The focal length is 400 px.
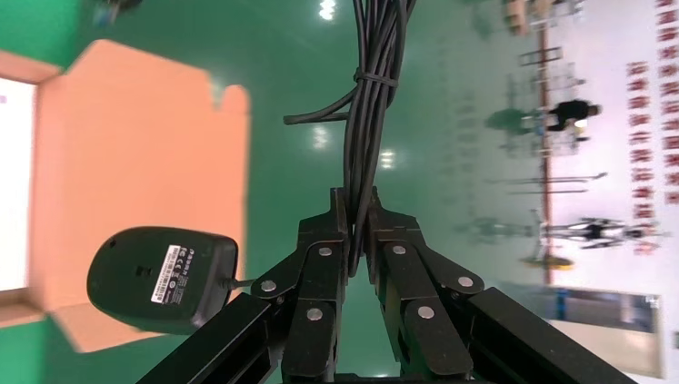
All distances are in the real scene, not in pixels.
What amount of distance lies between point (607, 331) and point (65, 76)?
482.3 cm

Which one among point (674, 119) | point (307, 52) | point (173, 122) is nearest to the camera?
point (173, 122)

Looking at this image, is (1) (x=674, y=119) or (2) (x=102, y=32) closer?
(2) (x=102, y=32)

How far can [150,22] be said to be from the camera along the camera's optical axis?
20.42 inches

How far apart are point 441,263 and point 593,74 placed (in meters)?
4.687

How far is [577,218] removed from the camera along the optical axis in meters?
4.030

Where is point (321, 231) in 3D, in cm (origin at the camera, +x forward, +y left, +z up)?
(12.8, 0.6, -1.3)

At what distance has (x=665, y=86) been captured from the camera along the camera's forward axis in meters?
3.662

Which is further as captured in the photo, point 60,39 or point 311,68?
point 311,68

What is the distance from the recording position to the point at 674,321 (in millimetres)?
3650

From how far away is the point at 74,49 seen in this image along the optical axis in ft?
1.443

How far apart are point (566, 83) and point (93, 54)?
4539 millimetres

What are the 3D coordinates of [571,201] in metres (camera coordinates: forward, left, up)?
(4.046, -2.344, -0.093)

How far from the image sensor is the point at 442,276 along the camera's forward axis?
10.4cm

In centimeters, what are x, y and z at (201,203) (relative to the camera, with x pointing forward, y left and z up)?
(51.1, 18.0, -1.5)

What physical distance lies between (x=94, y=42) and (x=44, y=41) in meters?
0.058

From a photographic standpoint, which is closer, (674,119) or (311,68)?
(311,68)

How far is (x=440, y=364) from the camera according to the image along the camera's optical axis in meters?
0.075

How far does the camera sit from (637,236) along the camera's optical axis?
378.4cm

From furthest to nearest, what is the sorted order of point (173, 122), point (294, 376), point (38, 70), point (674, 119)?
point (674, 119)
point (173, 122)
point (38, 70)
point (294, 376)

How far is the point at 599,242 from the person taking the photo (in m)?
3.940

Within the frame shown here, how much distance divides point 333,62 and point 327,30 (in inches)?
2.68

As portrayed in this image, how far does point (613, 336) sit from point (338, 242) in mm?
4843
